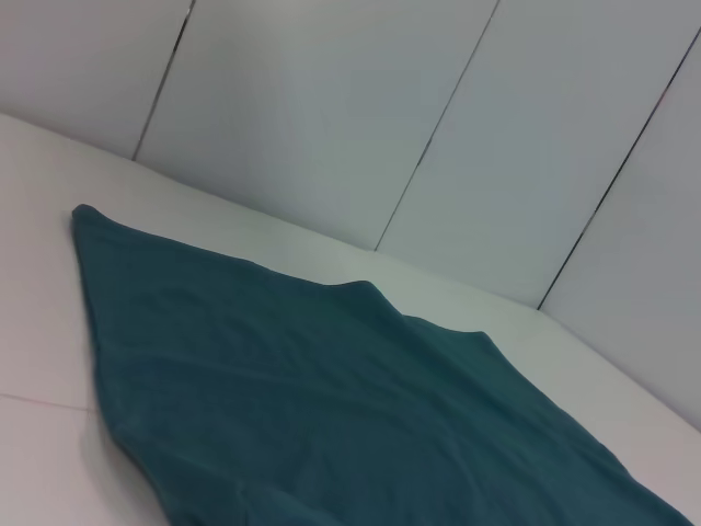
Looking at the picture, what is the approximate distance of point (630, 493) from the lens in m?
0.584

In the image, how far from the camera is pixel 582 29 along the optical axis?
3.432 ft

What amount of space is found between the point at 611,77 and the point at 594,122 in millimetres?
75

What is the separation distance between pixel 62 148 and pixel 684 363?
913 millimetres

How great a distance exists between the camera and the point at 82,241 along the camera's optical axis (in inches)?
21.79

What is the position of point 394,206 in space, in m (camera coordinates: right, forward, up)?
(0.081, 1.053, 0.097)

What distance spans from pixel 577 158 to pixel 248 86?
0.581m

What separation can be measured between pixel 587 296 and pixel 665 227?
0.172m

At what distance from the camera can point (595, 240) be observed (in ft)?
3.921

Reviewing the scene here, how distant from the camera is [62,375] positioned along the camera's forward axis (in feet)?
1.239

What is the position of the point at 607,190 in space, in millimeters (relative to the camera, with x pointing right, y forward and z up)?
(469, 1197, 139)

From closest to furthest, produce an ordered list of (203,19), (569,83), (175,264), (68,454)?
(68,454) → (175,264) → (203,19) → (569,83)

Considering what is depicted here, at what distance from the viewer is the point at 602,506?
53.7 centimetres

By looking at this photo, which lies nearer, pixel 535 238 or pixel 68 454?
pixel 68 454

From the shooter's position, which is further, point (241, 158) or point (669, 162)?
point (669, 162)

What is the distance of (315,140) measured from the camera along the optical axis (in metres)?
0.970

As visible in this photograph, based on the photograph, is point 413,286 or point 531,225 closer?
point 413,286

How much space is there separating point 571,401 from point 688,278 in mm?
385

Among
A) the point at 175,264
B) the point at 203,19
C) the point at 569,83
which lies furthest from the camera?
the point at 569,83

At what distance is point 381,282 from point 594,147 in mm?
501

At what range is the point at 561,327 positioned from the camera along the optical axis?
119.2 centimetres

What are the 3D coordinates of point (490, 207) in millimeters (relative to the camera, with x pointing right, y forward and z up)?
(245, 1120, 101)

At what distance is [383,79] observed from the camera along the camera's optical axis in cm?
96.8
